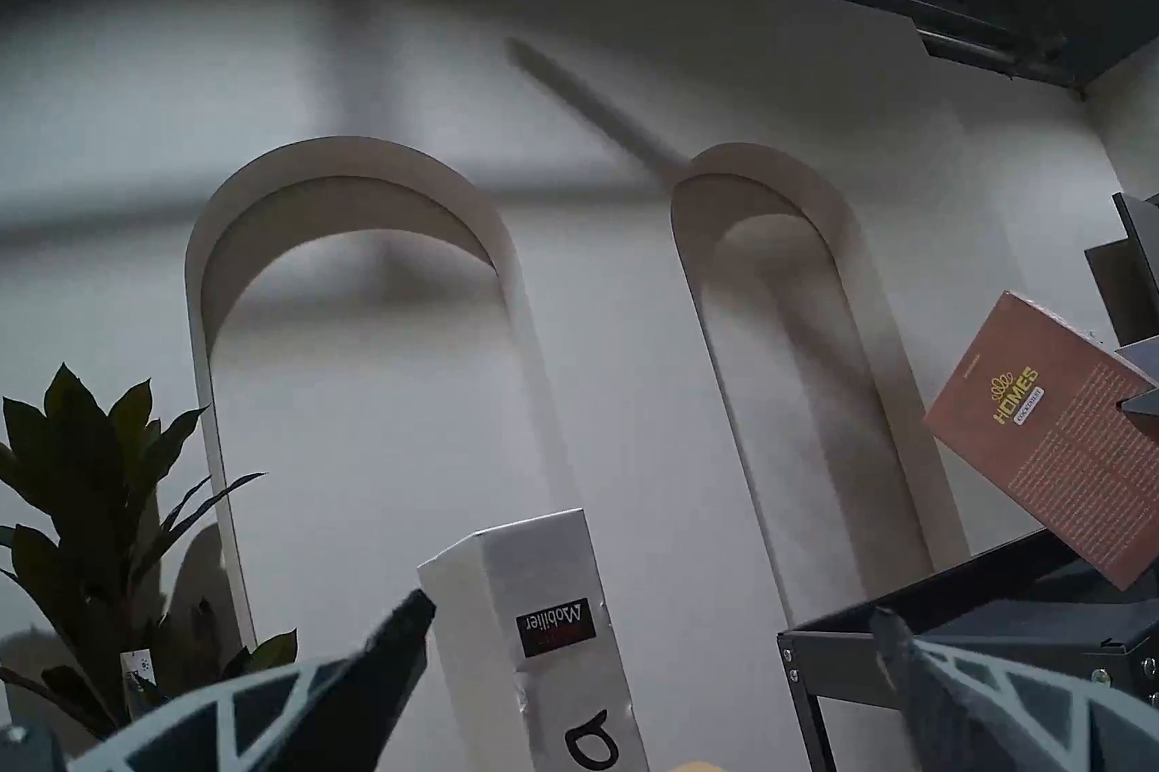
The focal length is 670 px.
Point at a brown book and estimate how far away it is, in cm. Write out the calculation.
Position in the image: (1028, 410)
Edges: (1027, 510), (1131, 365)
Size in the image = √((1131 - 1027)² + (510 - 365)²) = 178 px
Physical size ≈ 17.1 cm
Depth = focal length · physical size / size in the image = 670 · 17.1 / 178 = 64.4 cm
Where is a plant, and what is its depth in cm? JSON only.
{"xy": [88, 466], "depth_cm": 99.8}
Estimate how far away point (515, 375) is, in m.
1.874
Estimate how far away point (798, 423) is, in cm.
225.3
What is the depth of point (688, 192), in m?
2.289
